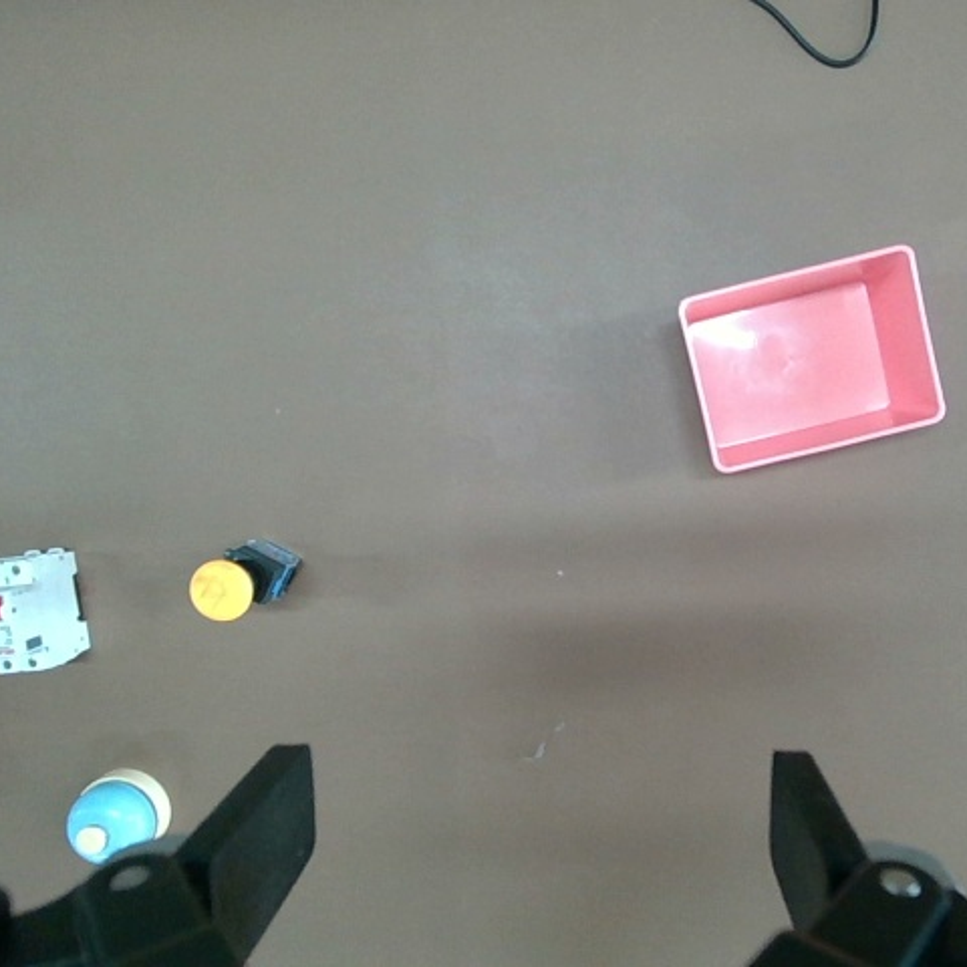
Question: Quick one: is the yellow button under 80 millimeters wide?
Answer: Yes.

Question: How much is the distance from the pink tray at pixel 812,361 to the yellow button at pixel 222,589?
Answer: ~411 millimeters.

